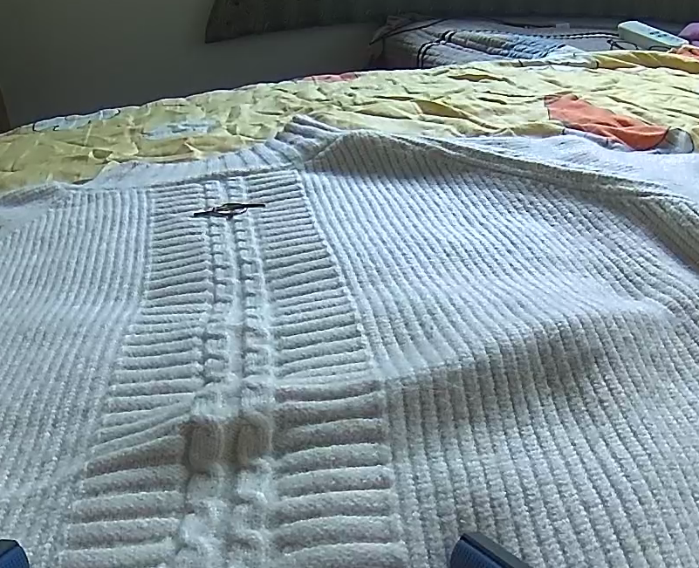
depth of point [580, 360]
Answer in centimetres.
19.9 centimetres.
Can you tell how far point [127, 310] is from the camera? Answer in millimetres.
261 millimetres.
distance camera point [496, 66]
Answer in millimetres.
766 millimetres.
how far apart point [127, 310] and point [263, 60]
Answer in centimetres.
132.1 centimetres.
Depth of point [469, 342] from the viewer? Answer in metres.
0.206 metres.
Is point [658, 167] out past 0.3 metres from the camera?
Yes.
